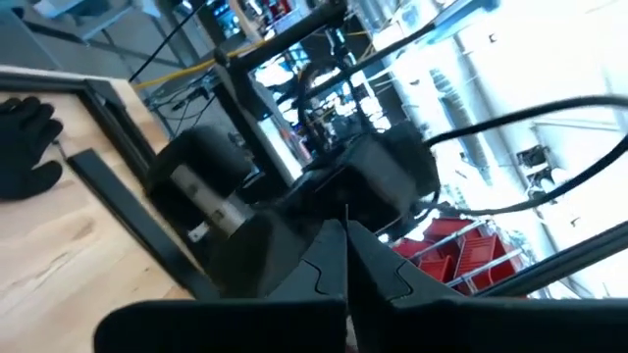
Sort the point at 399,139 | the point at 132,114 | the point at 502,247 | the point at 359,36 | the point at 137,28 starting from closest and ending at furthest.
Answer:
the point at 399,139
the point at 132,114
the point at 502,247
the point at 137,28
the point at 359,36

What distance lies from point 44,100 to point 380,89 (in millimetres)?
4072

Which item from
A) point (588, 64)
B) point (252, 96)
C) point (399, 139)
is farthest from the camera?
point (588, 64)

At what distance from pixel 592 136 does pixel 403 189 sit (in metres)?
3.38

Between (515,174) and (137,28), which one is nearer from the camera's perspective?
(137,28)

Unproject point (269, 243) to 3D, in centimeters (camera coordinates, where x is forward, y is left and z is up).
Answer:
(15.6, 2.3, -3.1)

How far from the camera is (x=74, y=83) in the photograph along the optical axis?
1.729ft

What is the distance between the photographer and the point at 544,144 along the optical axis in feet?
10.83

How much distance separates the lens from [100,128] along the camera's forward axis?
554 mm

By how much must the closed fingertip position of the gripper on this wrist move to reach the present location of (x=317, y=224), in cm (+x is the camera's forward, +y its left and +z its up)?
(7.8, 1.0, -0.7)

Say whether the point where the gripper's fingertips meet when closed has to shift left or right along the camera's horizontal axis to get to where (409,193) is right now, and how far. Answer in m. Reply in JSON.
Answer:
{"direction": "right", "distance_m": 0.044}

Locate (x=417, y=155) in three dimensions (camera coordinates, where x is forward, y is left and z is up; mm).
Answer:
(213, -68, 16)

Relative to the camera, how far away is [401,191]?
18.0 centimetres

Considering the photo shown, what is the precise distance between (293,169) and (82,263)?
707 millimetres

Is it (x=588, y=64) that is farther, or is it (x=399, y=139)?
(x=588, y=64)

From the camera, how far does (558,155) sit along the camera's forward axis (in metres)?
3.17

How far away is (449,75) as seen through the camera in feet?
12.66

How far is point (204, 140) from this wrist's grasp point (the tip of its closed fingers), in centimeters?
10.0

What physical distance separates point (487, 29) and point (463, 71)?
600 millimetres

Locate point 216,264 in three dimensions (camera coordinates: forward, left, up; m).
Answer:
(0.176, 0.055, -0.047)

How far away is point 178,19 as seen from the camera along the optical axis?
2766 mm

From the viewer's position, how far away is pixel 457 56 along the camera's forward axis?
378.6cm

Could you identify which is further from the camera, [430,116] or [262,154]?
[430,116]

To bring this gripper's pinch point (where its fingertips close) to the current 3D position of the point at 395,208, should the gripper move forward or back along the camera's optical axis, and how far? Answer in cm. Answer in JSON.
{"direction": "forward", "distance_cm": 6.5}

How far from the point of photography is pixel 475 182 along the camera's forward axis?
386.8cm

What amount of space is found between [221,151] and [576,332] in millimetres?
162

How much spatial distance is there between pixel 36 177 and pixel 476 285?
201.1cm
